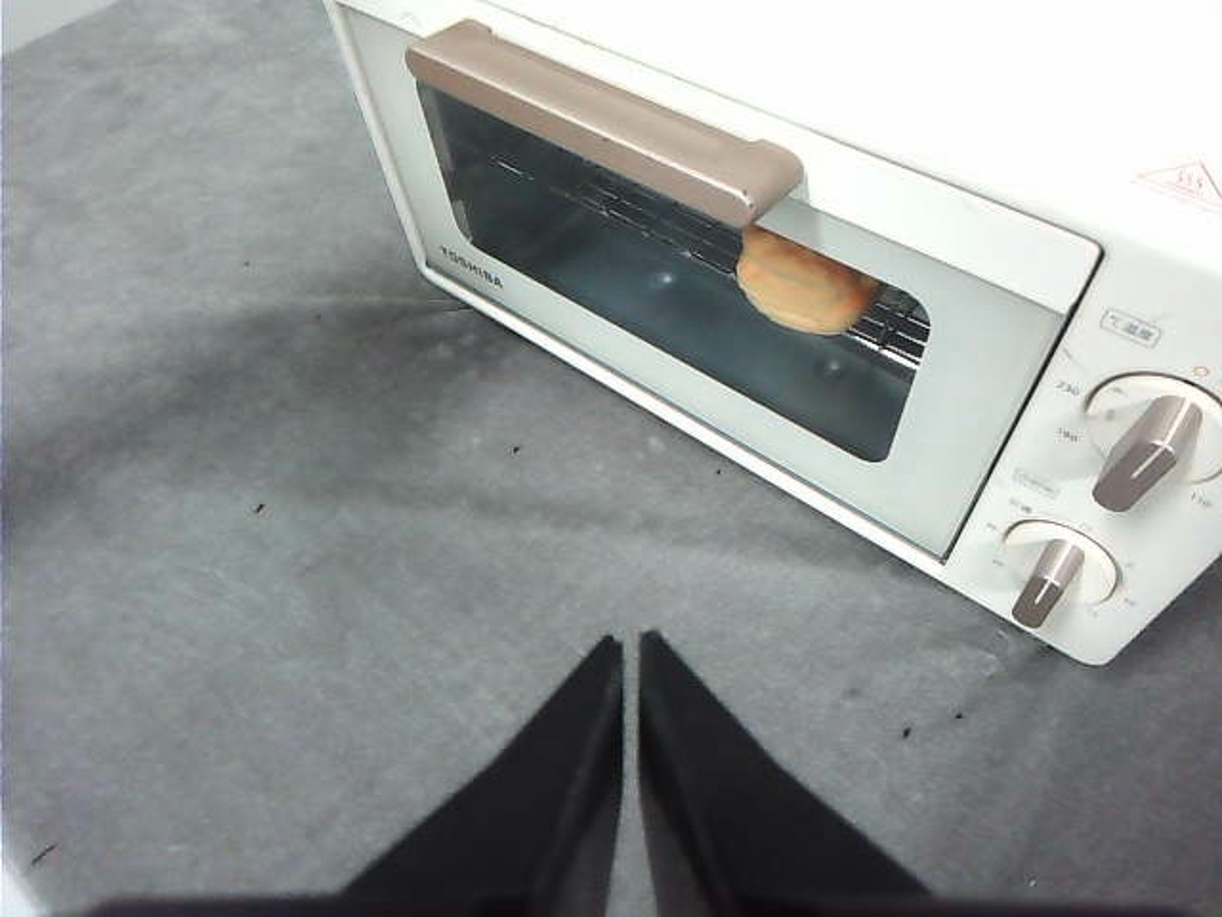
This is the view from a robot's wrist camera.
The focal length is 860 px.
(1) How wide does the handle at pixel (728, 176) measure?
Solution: Best guess: 0.023 m.
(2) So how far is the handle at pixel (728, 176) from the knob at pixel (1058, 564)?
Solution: Around 0.159 m.
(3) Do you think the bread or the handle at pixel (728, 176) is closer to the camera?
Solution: The handle is closer.
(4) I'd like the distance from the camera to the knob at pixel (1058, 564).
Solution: Somewhere near 0.271 m.
